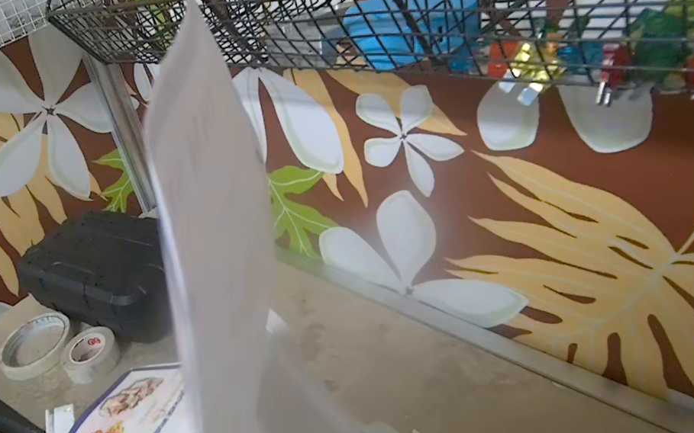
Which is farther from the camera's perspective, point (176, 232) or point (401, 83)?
point (401, 83)

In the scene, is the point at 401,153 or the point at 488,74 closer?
the point at 488,74

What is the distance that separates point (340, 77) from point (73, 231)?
1.315ft

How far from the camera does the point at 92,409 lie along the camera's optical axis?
17.4 centimetres

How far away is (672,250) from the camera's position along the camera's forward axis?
1.309ft

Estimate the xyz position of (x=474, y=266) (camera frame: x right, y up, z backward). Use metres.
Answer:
(0.104, -0.042, -0.503)

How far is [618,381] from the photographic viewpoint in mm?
473

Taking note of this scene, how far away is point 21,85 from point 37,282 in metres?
0.270

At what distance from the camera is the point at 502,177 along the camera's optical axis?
44.1cm

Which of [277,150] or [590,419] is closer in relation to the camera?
[590,419]

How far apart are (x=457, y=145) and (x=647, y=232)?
0.131 m

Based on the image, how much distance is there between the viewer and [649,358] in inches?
17.64

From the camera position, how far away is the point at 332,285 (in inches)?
22.58

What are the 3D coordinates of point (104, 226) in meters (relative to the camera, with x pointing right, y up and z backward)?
(-0.312, -0.012, -0.613)

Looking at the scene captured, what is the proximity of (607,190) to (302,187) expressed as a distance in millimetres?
292

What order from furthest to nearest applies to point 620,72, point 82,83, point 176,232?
point 82,83, point 620,72, point 176,232

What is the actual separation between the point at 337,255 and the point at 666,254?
304mm

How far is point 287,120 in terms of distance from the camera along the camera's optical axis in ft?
1.824

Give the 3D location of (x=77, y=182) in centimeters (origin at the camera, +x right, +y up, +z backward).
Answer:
(-42.0, 5.1, -73.1)

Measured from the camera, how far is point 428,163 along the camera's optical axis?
1.563ft

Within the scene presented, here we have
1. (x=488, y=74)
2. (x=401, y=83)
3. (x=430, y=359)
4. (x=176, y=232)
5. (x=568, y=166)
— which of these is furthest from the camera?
(x=430, y=359)

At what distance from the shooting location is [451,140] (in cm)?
45.2

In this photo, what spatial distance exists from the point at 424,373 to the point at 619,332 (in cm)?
14.0
